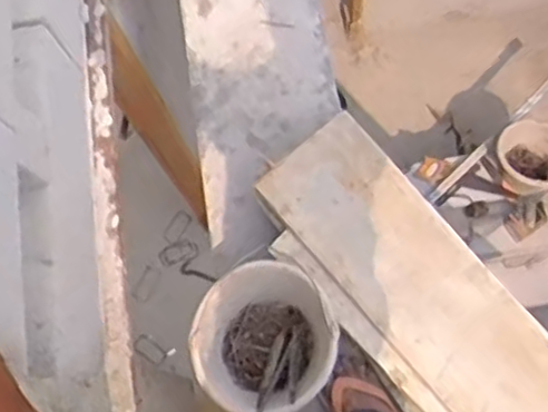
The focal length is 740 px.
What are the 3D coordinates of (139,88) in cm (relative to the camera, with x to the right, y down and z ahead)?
(-37.8, -33.7, 210.3)

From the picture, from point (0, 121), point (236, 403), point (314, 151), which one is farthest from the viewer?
point (314, 151)

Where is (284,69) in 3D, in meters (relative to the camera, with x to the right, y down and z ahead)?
(0.025, -0.303, 1.614)

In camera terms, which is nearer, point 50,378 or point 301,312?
point 50,378

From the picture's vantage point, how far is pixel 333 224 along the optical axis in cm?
139.6

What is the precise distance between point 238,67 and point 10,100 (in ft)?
2.225

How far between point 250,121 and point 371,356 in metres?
0.569

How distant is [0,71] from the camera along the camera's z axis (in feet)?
3.368

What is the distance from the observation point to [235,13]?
1675 millimetres

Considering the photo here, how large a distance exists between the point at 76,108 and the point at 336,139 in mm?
490

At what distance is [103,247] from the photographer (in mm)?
1320

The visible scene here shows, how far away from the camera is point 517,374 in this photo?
137.3cm

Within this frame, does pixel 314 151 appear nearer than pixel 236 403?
No

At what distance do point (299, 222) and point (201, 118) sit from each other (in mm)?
428

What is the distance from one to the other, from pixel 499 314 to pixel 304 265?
1.233 feet

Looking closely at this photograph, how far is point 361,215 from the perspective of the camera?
1.413 m

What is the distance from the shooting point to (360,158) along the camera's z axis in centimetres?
143.8

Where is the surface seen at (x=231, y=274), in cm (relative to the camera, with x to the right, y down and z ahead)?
(-7.4, 11.8, 134.6)

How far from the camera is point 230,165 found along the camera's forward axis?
1548 mm

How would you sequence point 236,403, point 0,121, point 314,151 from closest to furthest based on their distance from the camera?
point 0,121 → point 236,403 → point 314,151

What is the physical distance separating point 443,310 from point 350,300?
0.584 ft

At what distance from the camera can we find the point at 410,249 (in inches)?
54.91

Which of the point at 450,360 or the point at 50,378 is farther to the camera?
the point at 450,360
